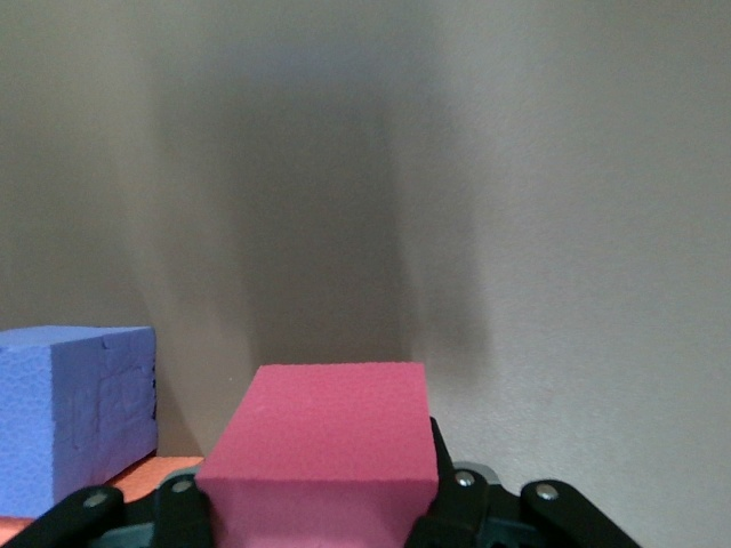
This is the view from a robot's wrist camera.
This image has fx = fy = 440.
The pink block at pixel <326, 445> and the point at <216, 405> differ in depth, and the closer of them is the pink block at pixel <326, 445>.
The camera depth at the point at <594, 158> is 18.2cm.
Measured point to point, the pink block at pixel <326, 445> and the point at <96, 362> are 11.2cm apart.
Between the point at <435, 110> and the point at <619, 265>, the distance is 10.1cm.
In camera coordinates, the point at <619, 265> has a depth of 18.0cm.
Looking through the camera, the point at <577, 168> is about 18.3cm away.
The vector from the point at <594, 158> to the point at <216, 405> has a length of 19.8cm.
